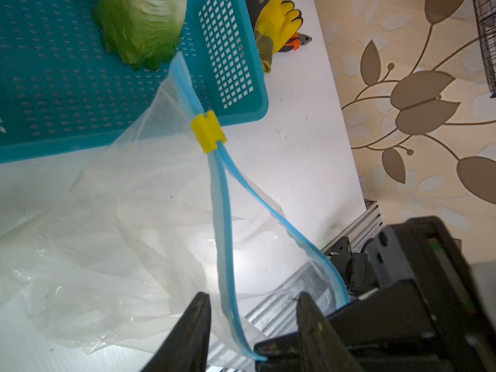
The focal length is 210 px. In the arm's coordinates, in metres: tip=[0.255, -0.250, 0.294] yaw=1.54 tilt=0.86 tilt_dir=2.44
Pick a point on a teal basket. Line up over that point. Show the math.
Teal basket: at (50, 96)
Where the gripper would land: (229, 289)
Gap right in the image ~ -0.129 m
Gap up in the image ~ 0.184 m
Image right, in the arm's axes = (cos(yaw), sin(yaw)) = (cos(1.54), sin(1.54)) = (0.031, 1.000)
Image up, in the arm's axes = (-sin(yaw), cos(yaw)) = (-1.000, 0.031)
Move = gap right * image right + gap up * image up = -0.129 * (0.031, 1.000) + 0.184 * (-1.000, 0.031) = (-0.188, -0.123) m
Goal = tip + move = (0.255, -0.250) + (-0.188, -0.123) = (0.067, -0.373) m
Distance to move = sqrt((-0.188)**2 + (-0.123)**2) = 0.225 m
Lined up before moving (within 0.02 m)? 0.225 >= 0.02, so no
